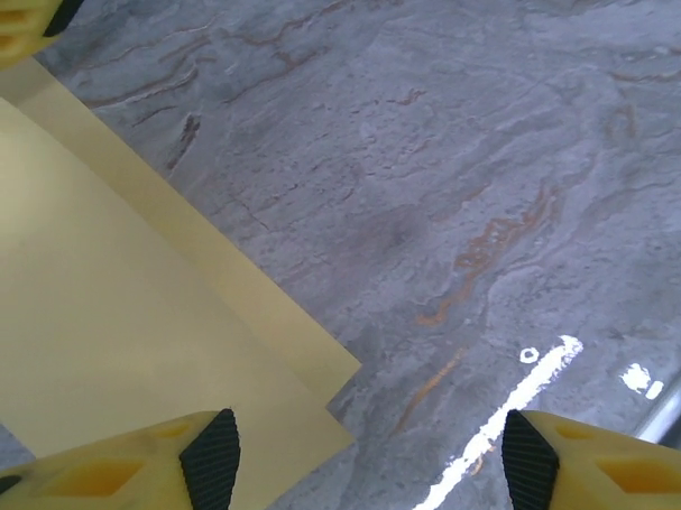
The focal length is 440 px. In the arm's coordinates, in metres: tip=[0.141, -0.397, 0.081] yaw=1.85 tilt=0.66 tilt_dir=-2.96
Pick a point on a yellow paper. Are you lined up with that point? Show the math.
Yellow paper: at (118, 341)
Going straight down, the gripper lands at: (357, 406)
Gap right in the picture ≈ -0.085 m
Gap up in the picture ≈ 0.022 m
Picture right, in the arm's axes = (cos(yaw), sin(yaw)) = (cos(1.85), sin(1.85)) = (-0.276, 0.961)
Picture up, in the arm's axes = (-sin(yaw), cos(yaw)) = (-0.961, -0.276)
Move = gap right × picture right + gap up × picture up = -0.085 × (-0.276, 0.961) + 0.022 × (-0.961, -0.276) = (0.002, -0.088) m
Target = tip + move = (0.141, -0.397) + (0.002, -0.088) = (0.143, -0.485) m
Length of the move = √(0.002² + (-0.088)²) = 0.088 m
Lined up (within 0.02 m)? 0.088 ≥ 0.02, so no
